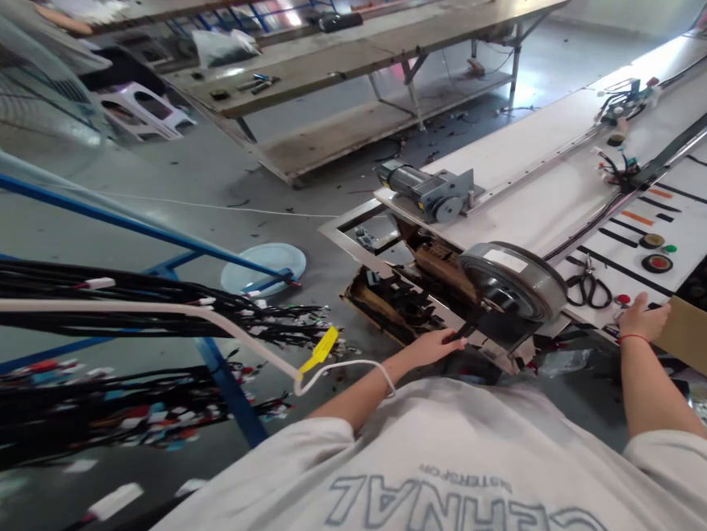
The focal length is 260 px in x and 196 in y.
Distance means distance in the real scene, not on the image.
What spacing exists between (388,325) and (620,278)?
82.9 cm

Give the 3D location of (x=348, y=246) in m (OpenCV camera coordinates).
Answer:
(-0.006, -0.068, 0.762)

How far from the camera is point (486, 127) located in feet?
6.277

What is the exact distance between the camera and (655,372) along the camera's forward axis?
0.223m

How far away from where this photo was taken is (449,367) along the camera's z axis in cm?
111.6

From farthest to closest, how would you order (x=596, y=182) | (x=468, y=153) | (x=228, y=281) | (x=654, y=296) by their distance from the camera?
(x=228, y=281) → (x=468, y=153) → (x=596, y=182) → (x=654, y=296)

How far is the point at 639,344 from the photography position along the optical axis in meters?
0.273

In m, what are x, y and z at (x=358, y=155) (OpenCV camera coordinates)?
(0.052, -1.214, 2.343)

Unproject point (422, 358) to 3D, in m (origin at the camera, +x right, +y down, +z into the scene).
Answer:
(0.108, 0.206, 0.422)

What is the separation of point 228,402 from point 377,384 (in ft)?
2.467

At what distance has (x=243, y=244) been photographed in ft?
7.691

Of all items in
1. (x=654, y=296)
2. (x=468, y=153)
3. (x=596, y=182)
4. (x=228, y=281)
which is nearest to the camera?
(x=654, y=296)

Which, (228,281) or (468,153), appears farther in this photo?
(228,281)

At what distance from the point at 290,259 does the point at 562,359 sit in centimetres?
174.6

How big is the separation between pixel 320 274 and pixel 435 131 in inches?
74.44

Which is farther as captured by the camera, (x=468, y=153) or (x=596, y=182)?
(x=468, y=153)

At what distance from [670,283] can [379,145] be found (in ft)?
8.146

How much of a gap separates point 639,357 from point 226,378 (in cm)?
111.6

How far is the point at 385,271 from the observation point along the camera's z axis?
66.1cm

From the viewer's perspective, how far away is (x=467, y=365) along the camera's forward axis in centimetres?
115.9

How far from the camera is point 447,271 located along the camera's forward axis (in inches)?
32.09

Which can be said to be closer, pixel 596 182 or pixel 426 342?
pixel 426 342

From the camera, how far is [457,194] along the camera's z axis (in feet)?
1.969
